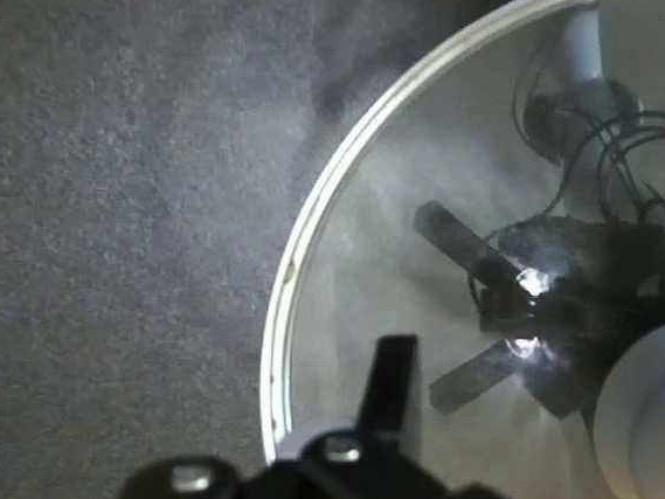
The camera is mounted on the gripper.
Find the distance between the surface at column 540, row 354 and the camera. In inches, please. Around 10.4 inches.
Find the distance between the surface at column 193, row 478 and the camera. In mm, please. I'd estimate 111 millimetres.
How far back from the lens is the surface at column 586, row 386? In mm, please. I'd say 262 millimetres.
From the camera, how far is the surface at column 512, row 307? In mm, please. That's 263 millimetres.
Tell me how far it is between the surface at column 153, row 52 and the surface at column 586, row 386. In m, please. Just about 0.167 metres.
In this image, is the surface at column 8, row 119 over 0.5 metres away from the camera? no
